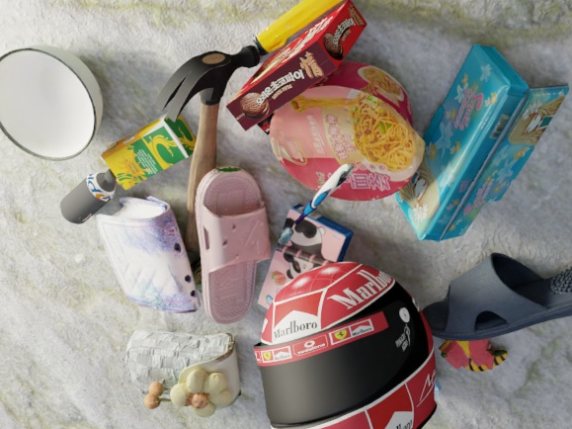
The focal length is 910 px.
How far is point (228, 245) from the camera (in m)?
1.183
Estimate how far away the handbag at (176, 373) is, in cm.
135.8
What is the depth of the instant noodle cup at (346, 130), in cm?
107.6
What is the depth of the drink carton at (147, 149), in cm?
121.1
